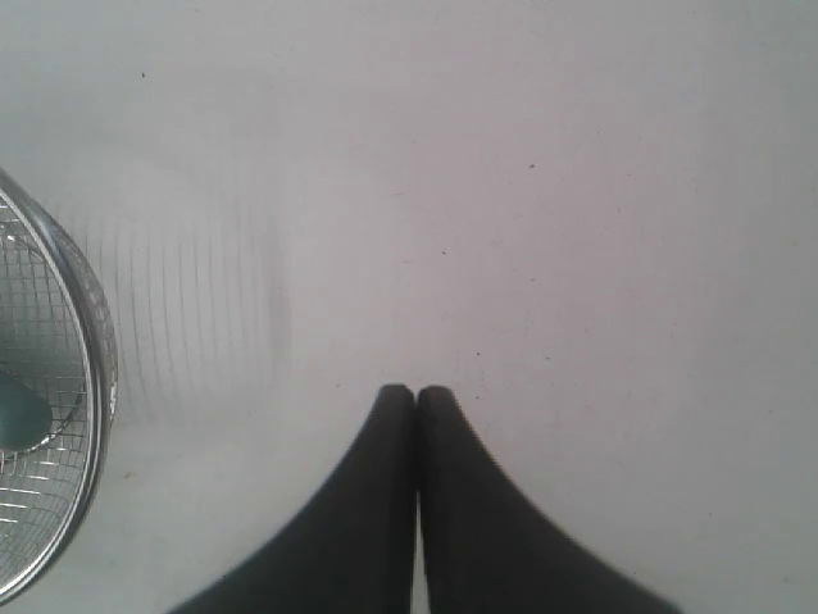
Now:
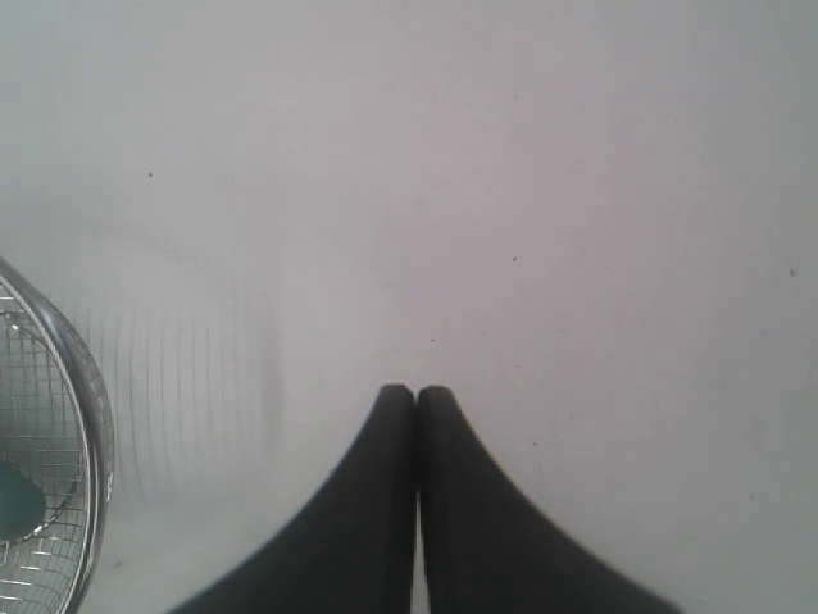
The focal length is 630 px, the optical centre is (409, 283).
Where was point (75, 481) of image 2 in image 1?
[79, 393]
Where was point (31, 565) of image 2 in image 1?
[40, 475]
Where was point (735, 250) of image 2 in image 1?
[765, 155]
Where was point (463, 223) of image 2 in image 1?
[476, 128]
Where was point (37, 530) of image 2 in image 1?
[45, 441]
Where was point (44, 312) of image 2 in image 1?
[36, 216]
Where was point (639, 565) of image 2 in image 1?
[647, 477]
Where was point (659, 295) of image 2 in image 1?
[682, 204]
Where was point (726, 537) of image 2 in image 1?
[737, 451]
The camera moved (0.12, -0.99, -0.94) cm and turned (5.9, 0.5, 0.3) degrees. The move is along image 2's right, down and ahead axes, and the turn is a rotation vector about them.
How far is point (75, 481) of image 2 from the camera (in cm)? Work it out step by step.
Match in image 1: (79, 393)
Lens distortion: small
Corrected for the turn = (79, 393) rotated by (-5.9, -0.5, -0.3) degrees = (65, 464)
Parallax in y = 464 − 481 = -17 px
Pixels from centre = 464 − 283 = 181 px
Depth = (focal length × move down − pixels from centre × move ahead) / parallax = (630 × (-0.99) − 181 × (-0.94)) / (-17) = (-623.7 − (-170.14)) / (-17) = -453.56 / (-17) = 26.7 cm
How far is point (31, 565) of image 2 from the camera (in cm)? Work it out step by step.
Match in image 1: (40, 475)
Lens distortion: small
Corrected for the turn = (40, 475) rotated by (-5.9, -0.5, -0.3) degrees = (19, 552)
Parallax in y = 552 − 565 = -13 px
Pixels from centre = 552 − 283 = 269 px
Depth = (focal length × move down − pixels from centre × move ahead) / parallax = (630 × (-0.99) − 269 × (-0.94)) / (-13) = (-623.7 − (-252.86)) / (-13) = -370.84 / (-13) = 28.5 cm
